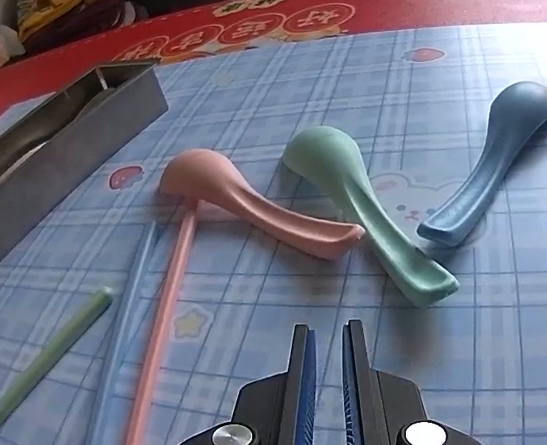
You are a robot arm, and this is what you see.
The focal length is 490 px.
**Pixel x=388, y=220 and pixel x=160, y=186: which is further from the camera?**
Pixel x=160, y=186.

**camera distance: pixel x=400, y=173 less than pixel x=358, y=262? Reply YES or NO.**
NO.

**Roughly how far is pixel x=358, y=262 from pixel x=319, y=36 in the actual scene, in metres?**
0.276 m.

